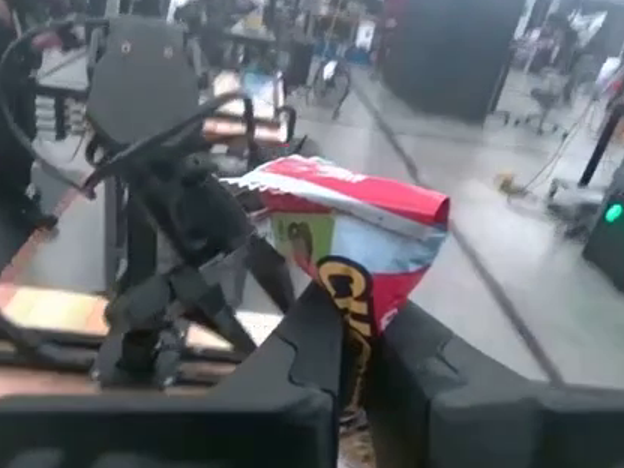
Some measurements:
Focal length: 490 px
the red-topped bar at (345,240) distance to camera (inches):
4
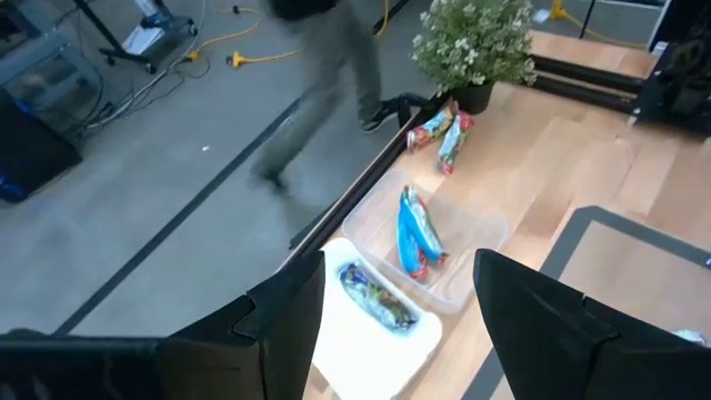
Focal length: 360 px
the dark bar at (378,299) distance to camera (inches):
20
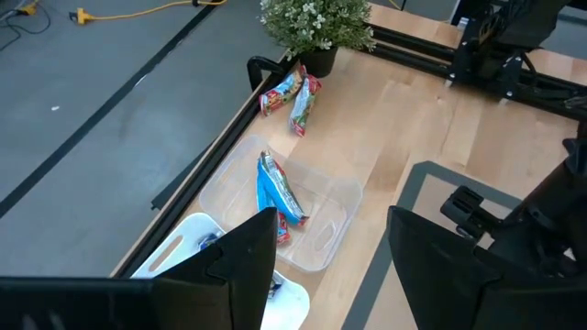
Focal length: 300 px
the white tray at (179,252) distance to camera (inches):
16
